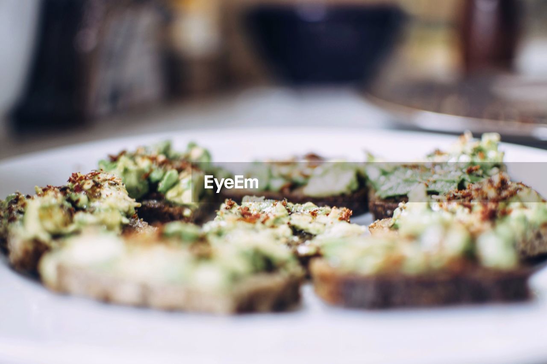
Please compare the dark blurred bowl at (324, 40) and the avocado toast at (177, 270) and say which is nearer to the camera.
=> The avocado toast is nearer the lens.
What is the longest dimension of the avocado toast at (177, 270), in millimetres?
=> About 90 mm.
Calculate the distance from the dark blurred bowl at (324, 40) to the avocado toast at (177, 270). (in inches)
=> roughly 18.3 in
